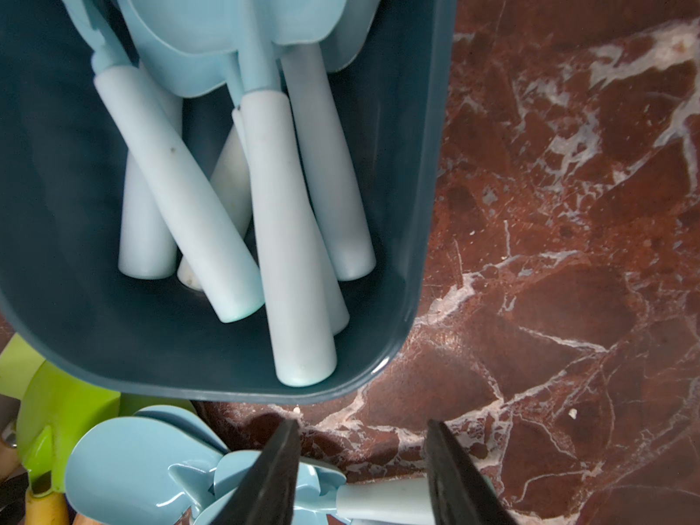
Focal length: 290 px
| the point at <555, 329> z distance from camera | 17.7 centimetres |
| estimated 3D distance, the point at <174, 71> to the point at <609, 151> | 21.1 centimetres |
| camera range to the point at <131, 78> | 11.7 centimetres |
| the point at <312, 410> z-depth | 20.4 centimetres |
